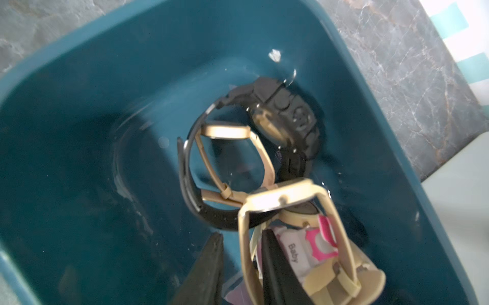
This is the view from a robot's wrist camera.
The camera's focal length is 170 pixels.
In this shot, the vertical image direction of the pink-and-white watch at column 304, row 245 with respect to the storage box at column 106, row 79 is down.
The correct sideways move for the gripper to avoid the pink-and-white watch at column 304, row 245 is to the left.
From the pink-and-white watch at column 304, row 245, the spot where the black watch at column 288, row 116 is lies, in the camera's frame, 0.3 inches left, 2.5 inches up and 0.1 inches forward.
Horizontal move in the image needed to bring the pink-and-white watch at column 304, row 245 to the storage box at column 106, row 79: left.
